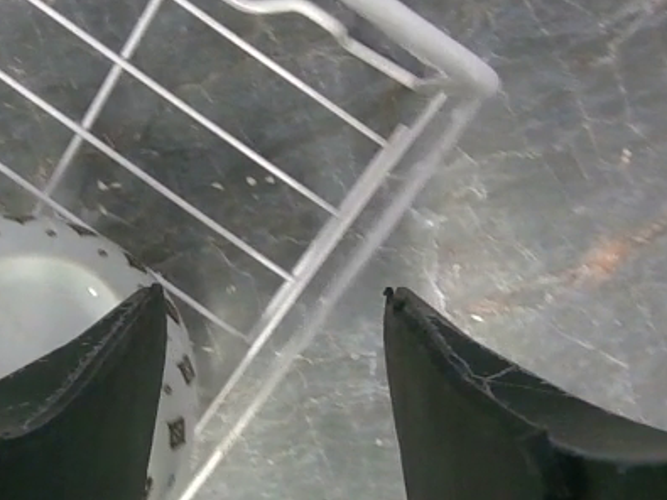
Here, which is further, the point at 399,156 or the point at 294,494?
the point at 294,494

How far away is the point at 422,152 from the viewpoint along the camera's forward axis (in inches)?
9.73

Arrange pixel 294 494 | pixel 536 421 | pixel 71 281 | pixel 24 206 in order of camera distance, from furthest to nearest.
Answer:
pixel 294 494
pixel 24 206
pixel 71 281
pixel 536 421

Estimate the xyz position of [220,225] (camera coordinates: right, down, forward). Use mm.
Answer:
(-45, -10, 259)

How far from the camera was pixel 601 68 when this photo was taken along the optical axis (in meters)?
0.236

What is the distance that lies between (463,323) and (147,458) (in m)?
0.161

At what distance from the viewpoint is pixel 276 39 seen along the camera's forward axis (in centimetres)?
24.0

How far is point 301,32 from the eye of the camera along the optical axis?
0.783 feet

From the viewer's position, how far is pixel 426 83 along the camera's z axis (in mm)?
241

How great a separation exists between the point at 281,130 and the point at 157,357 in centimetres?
13.0

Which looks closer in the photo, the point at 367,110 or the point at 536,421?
the point at 536,421

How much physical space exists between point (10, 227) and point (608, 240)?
204 millimetres

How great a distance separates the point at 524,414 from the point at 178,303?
0.205 meters

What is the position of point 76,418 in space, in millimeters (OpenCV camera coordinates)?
(-33, 22, 84)

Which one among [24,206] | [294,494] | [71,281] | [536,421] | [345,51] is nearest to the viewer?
[536,421]

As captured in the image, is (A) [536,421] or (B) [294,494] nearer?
(A) [536,421]

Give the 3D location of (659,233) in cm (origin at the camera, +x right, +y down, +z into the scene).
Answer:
(11.8, -0.6, 24.9)

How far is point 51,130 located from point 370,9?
0.133 m

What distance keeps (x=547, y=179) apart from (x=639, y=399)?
9.5 cm

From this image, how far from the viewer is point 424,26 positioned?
9.28 inches

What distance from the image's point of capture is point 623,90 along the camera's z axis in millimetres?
237

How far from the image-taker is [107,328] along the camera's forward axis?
114 mm

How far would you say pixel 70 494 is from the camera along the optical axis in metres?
0.081
